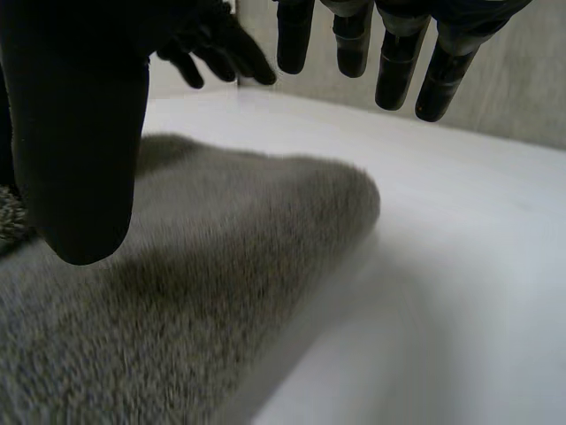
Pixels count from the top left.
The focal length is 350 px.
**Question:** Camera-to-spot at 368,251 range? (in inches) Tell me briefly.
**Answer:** 10.1 inches or so.

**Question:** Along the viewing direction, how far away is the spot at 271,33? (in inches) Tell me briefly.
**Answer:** 30.4 inches, roughly.

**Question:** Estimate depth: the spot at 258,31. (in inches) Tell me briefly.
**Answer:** Approximately 31.3 inches.

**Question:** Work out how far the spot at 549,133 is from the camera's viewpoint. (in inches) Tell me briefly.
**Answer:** 19.2 inches from the camera.

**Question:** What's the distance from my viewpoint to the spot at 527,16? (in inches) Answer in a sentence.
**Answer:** It's roughly 18.3 inches from the lens.

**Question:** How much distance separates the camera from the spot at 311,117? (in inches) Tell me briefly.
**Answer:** Depth: 25.2 inches.

